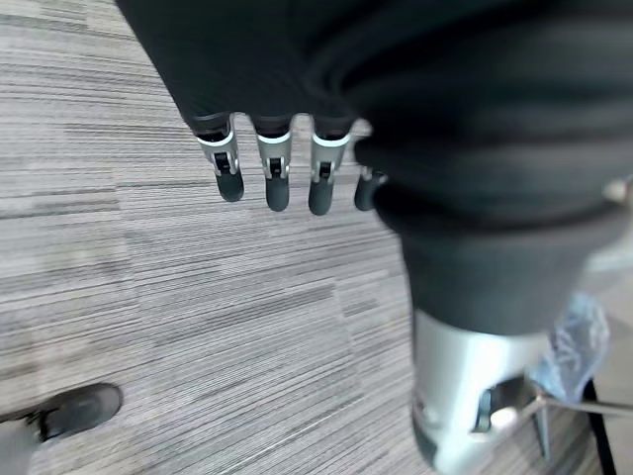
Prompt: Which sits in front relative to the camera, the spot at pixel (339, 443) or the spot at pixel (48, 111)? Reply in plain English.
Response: It looks like the spot at pixel (48, 111) is nearer.

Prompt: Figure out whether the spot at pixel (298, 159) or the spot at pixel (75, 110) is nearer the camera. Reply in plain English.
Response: Should be the spot at pixel (75, 110).

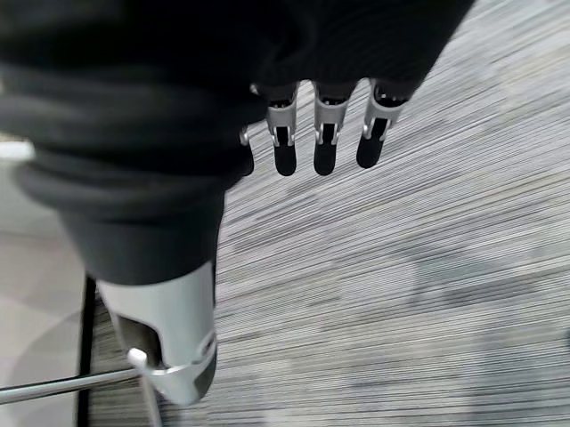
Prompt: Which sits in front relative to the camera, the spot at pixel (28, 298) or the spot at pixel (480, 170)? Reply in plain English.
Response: It looks like the spot at pixel (480, 170) is nearer.

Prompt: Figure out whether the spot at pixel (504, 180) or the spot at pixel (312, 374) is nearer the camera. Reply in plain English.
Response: Should be the spot at pixel (504, 180).

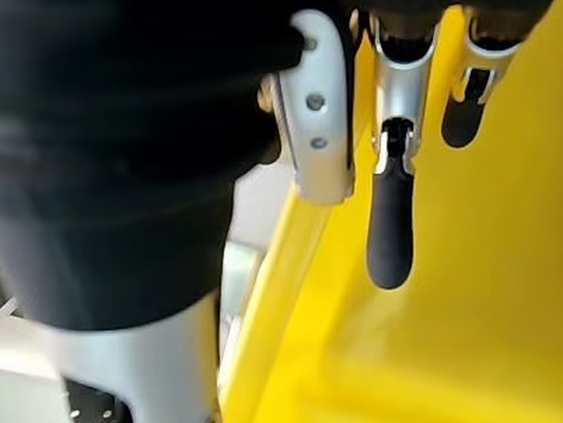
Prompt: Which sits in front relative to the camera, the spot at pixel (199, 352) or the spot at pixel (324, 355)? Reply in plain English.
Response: It looks like the spot at pixel (199, 352) is nearer.

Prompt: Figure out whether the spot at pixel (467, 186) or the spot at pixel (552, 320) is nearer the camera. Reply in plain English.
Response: Should be the spot at pixel (467, 186).

